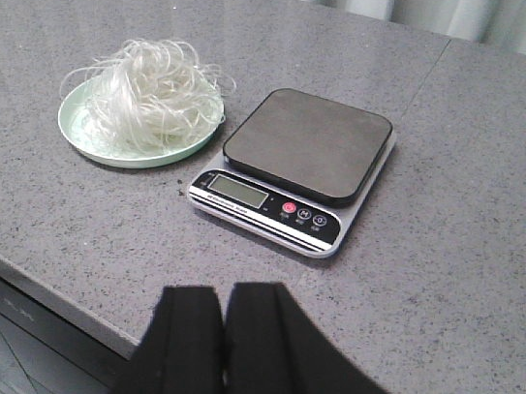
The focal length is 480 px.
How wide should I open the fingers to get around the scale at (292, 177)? around 6 in
